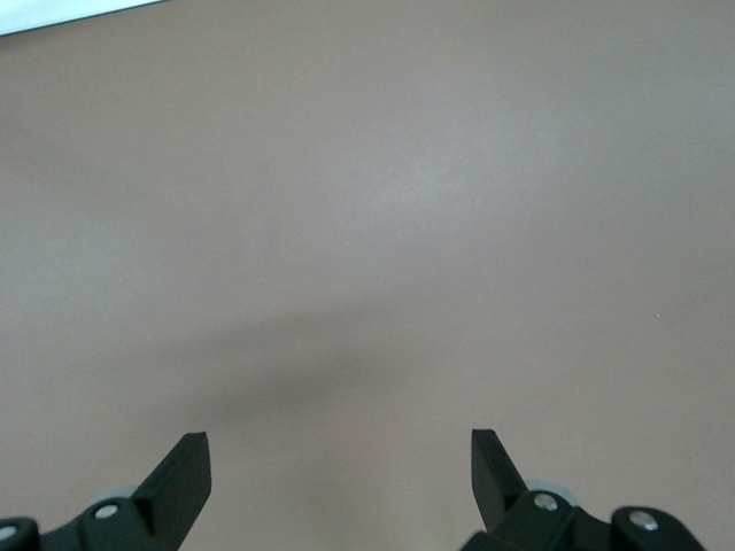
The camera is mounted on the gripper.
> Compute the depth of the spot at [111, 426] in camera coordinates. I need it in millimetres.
668
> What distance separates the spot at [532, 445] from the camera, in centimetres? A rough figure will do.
67
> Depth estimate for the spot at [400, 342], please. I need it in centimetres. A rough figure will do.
66
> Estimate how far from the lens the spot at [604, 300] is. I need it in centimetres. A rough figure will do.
65
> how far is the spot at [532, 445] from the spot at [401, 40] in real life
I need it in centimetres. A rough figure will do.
62
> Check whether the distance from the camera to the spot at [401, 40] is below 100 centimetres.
yep
